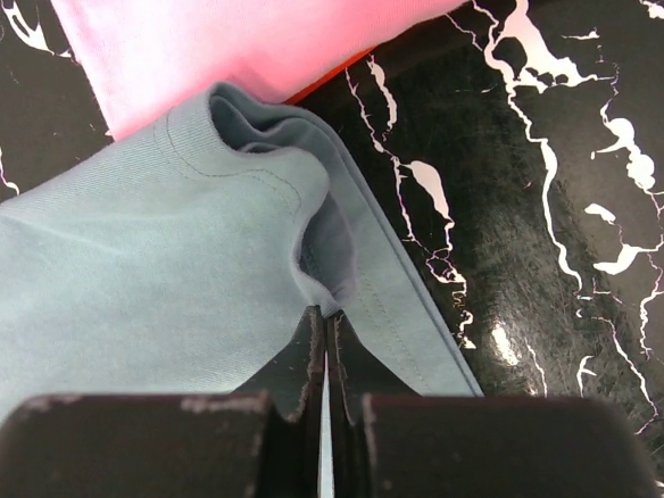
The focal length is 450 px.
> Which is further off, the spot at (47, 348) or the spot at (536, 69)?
spot at (47, 348)
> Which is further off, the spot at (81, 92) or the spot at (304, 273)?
spot at (81, 92)
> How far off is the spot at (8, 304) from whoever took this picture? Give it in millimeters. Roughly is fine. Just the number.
196
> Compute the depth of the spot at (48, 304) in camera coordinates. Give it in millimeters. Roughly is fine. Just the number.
194
